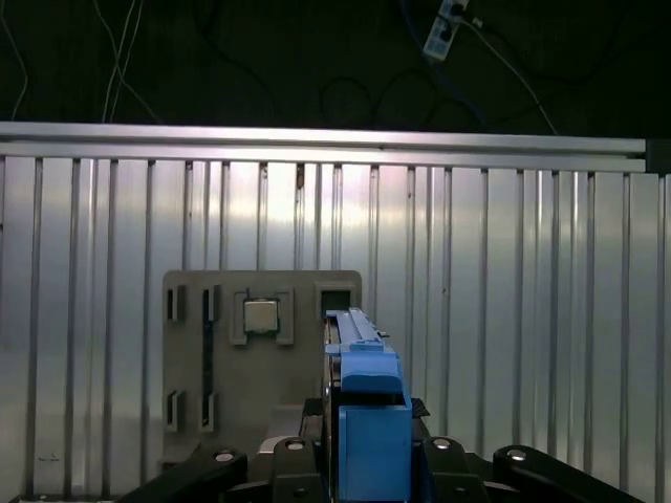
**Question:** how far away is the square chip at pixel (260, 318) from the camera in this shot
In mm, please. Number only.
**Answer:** 420

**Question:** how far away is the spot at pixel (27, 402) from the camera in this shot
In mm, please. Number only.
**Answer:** 434

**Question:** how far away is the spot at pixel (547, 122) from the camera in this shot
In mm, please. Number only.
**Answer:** 1294

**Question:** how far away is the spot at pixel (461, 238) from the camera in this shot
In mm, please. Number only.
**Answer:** 448

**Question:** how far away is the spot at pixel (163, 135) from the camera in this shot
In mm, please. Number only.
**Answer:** 441

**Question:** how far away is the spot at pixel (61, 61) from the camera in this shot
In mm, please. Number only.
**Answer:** 1280

